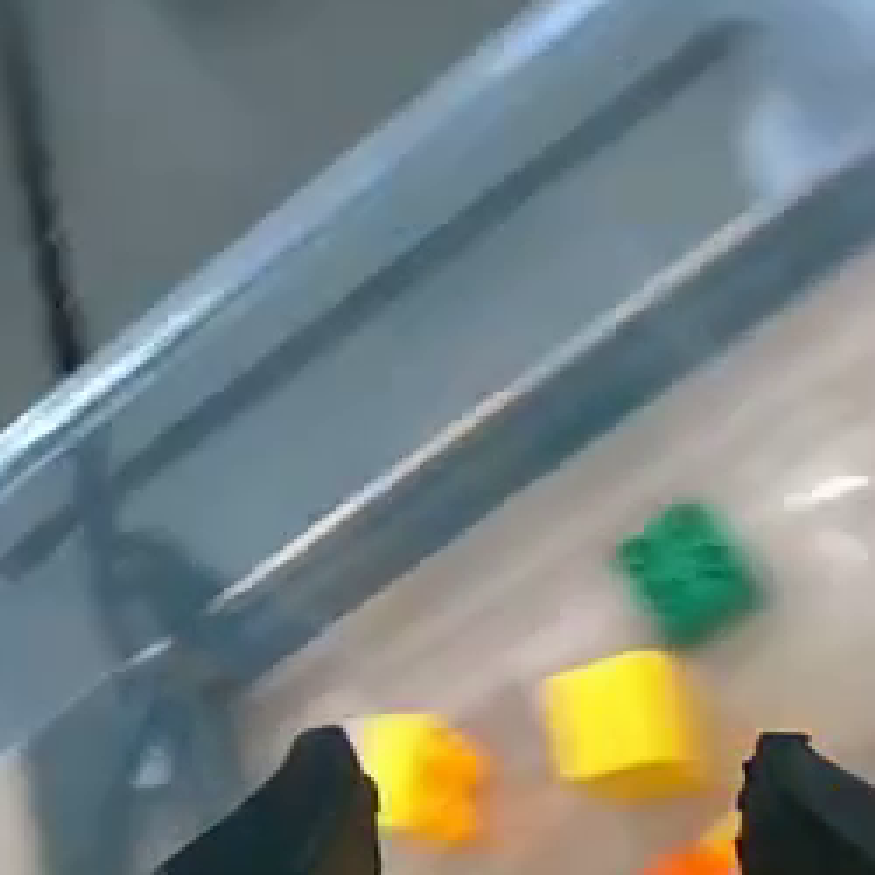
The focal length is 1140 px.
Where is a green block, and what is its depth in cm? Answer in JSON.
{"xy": [687, 572], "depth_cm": 31.2}
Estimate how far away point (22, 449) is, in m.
0.272
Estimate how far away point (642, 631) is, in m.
0.337
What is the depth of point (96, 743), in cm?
38.8
